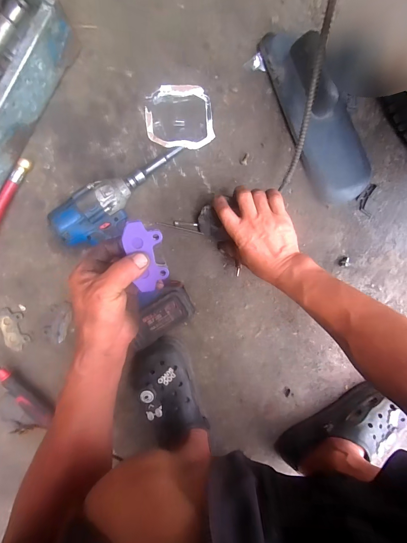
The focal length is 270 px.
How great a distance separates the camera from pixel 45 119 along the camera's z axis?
422mm

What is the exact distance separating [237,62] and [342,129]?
0.20 meters

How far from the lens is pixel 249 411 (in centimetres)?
51.0

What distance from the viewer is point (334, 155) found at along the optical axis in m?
0.44

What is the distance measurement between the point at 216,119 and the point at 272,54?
0.392 ft

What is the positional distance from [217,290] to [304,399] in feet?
0.90

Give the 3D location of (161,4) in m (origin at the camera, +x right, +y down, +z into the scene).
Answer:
(-0.063, -0.402, 0.411)

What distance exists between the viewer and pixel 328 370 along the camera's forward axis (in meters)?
0.52

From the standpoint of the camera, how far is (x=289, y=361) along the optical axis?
1.675 ft

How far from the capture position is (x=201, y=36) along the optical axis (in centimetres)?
41.9

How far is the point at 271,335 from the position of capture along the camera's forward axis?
1.639 feet

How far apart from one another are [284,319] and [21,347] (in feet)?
1.50

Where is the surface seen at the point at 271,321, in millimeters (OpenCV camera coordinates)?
(124, 90, 498)

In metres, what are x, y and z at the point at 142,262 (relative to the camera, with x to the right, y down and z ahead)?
(-0.062, -0.009, 0.277)

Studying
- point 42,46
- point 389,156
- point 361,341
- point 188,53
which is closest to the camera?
point 361,341

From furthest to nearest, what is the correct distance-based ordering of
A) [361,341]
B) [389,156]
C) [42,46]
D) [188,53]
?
1. [389,156]
2. [188,53]
3. [42,46]
4. [361,341]

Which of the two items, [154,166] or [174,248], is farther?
[174,248]

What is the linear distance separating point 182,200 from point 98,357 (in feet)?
0.91

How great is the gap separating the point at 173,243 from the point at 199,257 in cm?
5.0

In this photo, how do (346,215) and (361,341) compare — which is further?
(346,215)

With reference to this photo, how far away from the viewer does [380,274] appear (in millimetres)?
507

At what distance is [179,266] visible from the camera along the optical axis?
466mm
